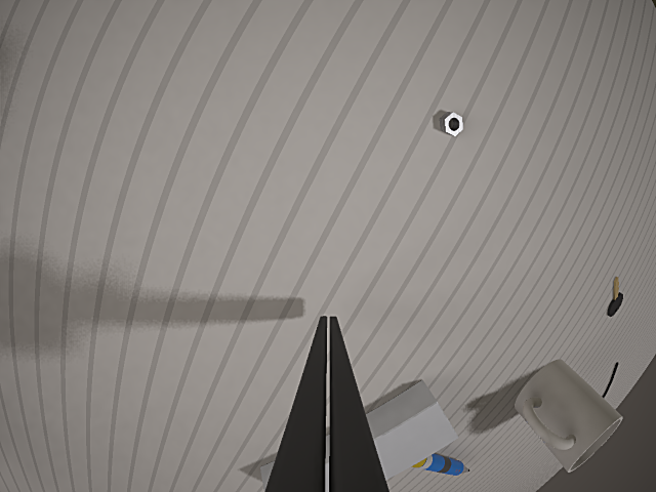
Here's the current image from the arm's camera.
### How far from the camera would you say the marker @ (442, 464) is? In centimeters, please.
25.0 cm

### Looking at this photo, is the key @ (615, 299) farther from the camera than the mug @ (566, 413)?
yes

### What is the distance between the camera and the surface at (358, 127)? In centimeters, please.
13.3 cm

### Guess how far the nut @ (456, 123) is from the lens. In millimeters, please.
140 mm

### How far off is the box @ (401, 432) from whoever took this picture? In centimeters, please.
19.1 cm

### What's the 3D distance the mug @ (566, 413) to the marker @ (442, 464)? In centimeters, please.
12.0 cm

